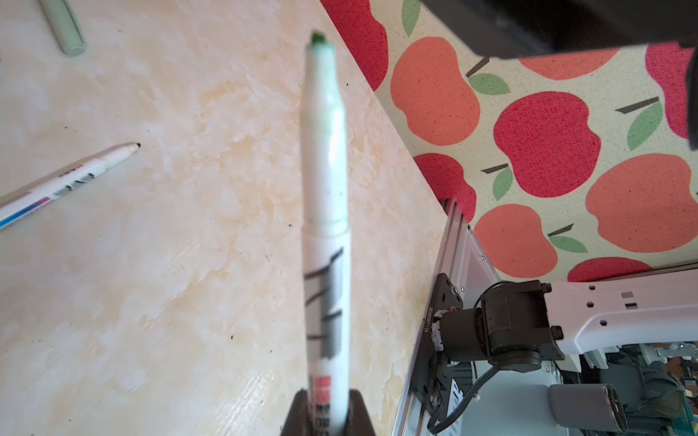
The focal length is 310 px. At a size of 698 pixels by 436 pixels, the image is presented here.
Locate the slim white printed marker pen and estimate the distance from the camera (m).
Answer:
(323, 197), 0.059 m

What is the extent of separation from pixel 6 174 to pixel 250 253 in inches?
6.25

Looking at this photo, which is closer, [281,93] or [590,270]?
[281,93]

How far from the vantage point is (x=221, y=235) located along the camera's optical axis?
0.25 meters

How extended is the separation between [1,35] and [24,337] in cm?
17.6

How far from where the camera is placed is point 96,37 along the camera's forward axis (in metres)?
0.23

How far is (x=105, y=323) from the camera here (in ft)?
0.57

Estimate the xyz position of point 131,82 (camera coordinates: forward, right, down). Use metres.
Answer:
(0.234, -0.173, -0.100)

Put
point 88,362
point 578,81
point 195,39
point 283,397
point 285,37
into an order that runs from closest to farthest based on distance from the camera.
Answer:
point 88,362
point 283,397
point 195,39
point 285,37
point 578,81

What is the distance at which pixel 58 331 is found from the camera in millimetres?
158

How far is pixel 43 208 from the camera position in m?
0.17

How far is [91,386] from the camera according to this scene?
0.530ft

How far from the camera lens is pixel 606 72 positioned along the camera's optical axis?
1.610 ft

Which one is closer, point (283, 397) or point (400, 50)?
point (283, 397)

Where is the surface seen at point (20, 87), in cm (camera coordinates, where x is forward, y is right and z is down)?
(18.0, -20.6, -7.6)

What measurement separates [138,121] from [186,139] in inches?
1.42

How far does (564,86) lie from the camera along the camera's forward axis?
1.694 feet
